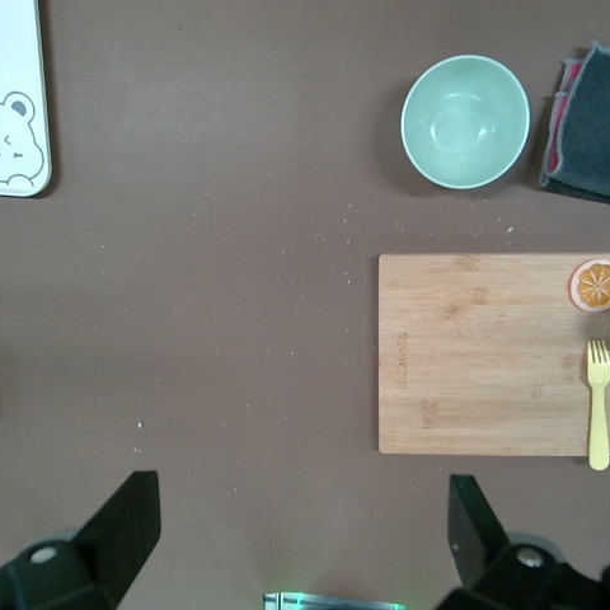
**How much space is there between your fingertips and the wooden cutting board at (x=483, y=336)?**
0.418 m

